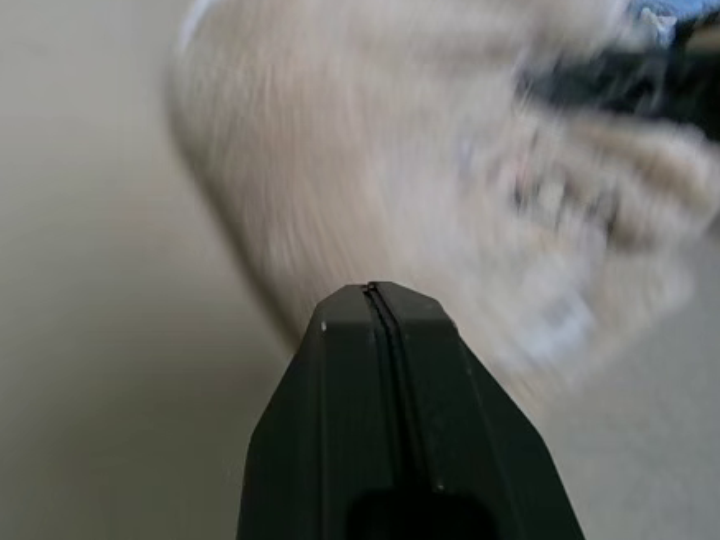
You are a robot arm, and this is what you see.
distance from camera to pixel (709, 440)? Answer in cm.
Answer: 20 centimetres
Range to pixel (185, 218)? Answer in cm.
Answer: 15 centimetres
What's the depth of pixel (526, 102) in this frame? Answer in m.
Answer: 0.18 metres
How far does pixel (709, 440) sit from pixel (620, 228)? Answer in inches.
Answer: 3 inches
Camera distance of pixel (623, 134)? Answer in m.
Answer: 0.20 metres
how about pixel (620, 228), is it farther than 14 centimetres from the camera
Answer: yep
